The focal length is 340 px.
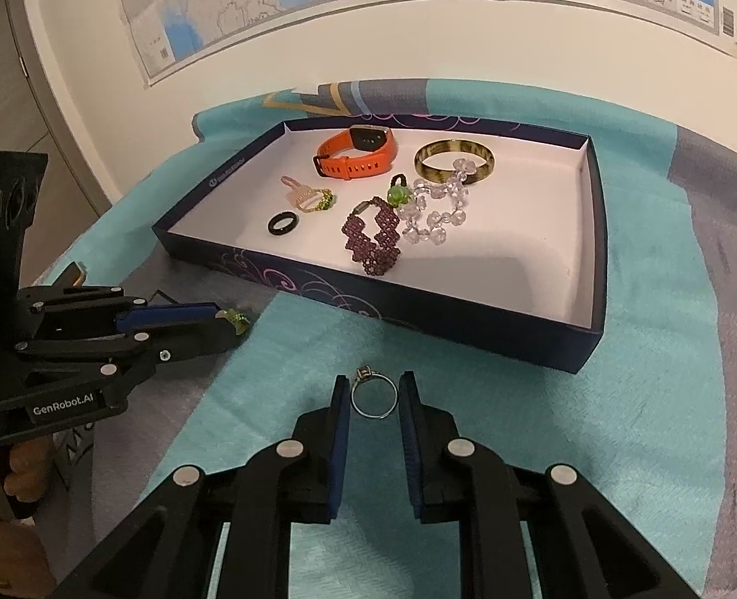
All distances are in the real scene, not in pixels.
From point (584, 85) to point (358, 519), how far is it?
14.30 inches

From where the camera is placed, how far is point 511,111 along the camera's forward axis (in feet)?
0.858

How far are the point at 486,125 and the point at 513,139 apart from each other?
2.4cm

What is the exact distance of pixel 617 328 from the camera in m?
0.131

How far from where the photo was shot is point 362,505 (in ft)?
0.358

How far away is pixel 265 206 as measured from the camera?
255mm

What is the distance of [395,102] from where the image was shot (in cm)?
31.7

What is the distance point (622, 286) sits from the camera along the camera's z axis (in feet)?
0.474

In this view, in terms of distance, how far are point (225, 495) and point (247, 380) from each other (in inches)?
3.73

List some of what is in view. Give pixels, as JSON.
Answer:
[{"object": "silver ring", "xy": [372, 397]}]

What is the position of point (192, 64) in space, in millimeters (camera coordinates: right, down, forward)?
(-305, -408, 421)

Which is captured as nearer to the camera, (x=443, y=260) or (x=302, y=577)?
(x=302, y=577)

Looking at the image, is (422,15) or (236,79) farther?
(236,79)

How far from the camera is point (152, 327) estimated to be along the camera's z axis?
0.131 m

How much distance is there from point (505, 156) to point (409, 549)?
0.867 feet

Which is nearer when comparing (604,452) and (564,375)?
(604,452)

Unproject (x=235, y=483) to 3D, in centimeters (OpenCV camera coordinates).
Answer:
(-3.3, 4.6, 7.1)

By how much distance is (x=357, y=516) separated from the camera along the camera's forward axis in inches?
4.20
